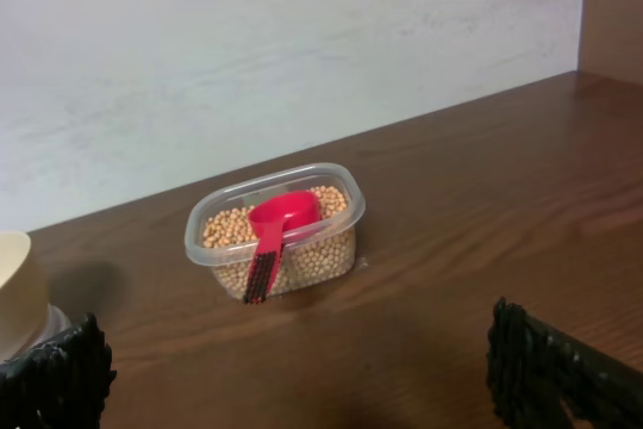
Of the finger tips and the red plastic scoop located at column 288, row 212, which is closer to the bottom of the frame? the finger tips
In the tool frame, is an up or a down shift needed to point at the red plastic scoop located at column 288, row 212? down
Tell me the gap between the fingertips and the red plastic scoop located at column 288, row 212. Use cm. 26
